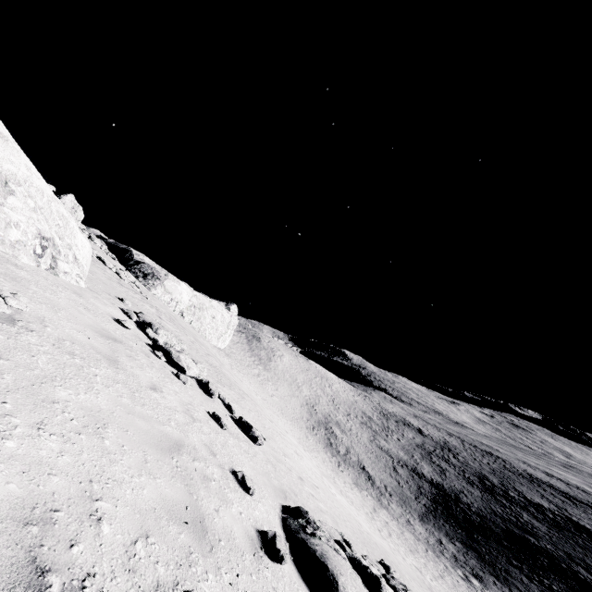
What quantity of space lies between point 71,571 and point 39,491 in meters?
0.72

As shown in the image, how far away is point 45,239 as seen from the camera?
28.4 ft

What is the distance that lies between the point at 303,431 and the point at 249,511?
144 feet

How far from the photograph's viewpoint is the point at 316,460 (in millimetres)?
36375

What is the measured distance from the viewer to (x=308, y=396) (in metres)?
61.5

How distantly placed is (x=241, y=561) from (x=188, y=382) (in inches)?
263

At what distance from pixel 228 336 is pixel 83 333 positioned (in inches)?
1786

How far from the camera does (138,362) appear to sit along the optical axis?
790 centimetres

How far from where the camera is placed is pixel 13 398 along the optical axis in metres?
3.14

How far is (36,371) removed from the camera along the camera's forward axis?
3.90 m

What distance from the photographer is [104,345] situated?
7.02 m

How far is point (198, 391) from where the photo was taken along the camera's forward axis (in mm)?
10430

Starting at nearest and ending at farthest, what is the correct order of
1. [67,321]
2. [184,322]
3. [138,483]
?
[138,483] < [67,321] < [184,322]

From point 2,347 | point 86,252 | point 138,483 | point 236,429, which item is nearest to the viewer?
point 138,483

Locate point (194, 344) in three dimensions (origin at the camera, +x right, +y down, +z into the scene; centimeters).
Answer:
(-762, 365, 2227)

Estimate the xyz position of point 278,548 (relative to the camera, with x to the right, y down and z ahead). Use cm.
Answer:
(-26, 387, 453)

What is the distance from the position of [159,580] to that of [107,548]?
1.79ft

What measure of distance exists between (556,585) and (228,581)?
4905 cm

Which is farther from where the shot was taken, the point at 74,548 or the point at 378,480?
the point at 378,480

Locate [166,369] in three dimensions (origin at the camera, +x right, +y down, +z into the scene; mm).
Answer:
(-4148, 2364, 9516)

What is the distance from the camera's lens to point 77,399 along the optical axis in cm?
407

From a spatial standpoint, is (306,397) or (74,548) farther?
(306,397)
